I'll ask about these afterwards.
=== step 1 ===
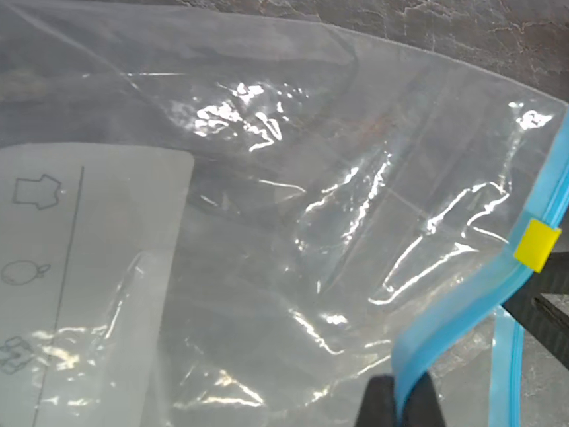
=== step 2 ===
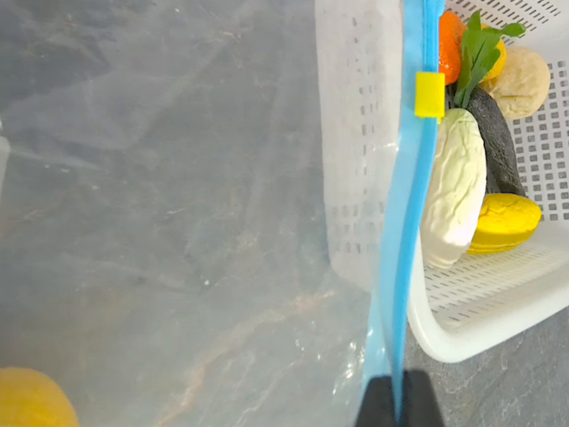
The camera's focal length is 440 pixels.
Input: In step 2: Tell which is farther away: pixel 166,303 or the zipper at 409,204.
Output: pixel 166,303
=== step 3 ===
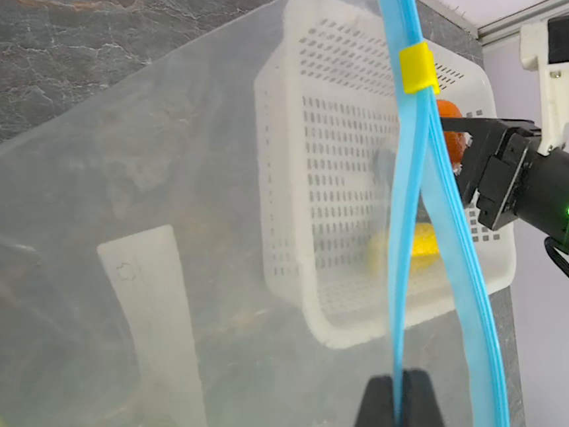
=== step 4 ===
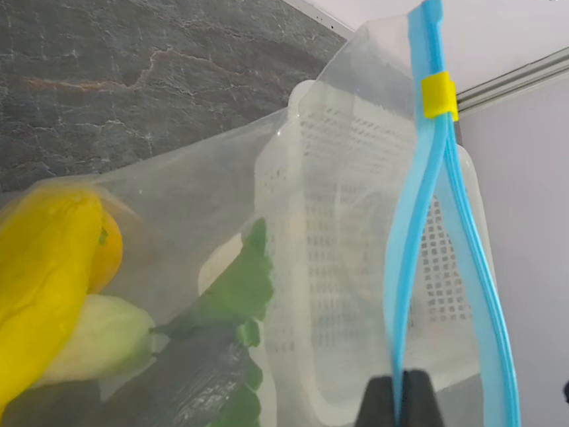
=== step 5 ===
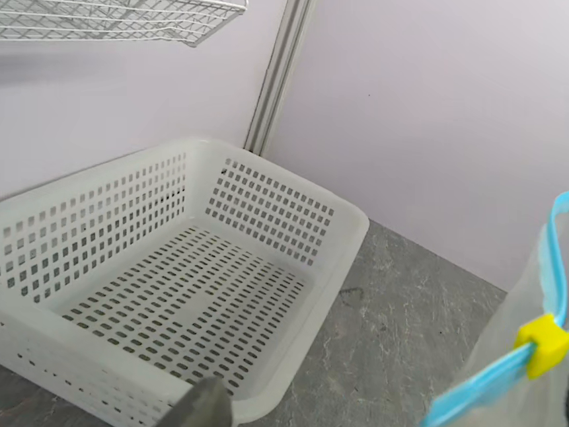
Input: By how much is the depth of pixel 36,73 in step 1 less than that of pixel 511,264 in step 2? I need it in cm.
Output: 17.1
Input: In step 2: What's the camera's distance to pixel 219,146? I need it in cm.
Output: 27.0
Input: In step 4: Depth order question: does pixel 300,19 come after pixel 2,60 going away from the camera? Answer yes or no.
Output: Yes.
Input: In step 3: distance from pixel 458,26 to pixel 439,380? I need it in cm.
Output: 56.7
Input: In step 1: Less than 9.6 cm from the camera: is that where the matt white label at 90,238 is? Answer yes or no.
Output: No.
